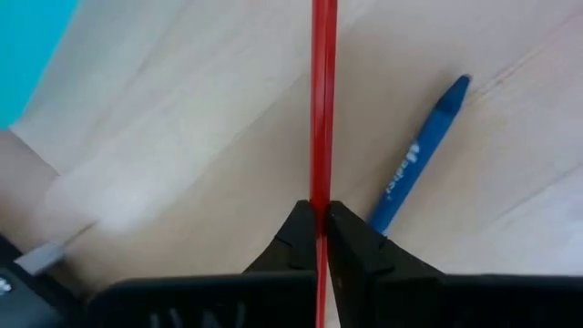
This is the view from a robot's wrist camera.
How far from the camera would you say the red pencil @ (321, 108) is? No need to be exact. I'd say 9 cm.
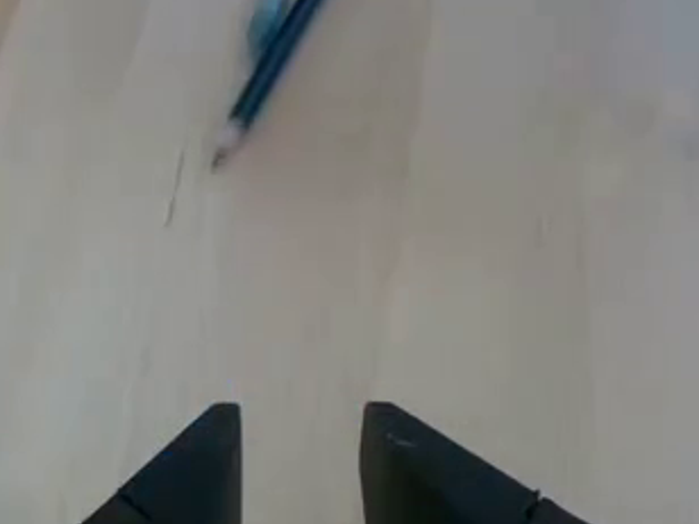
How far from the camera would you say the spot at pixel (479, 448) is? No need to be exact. I'd say 18 cm.
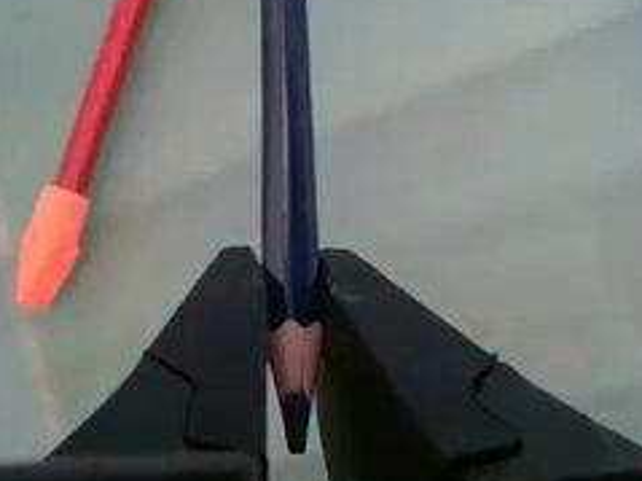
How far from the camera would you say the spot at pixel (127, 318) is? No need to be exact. I'd say 18 cm.
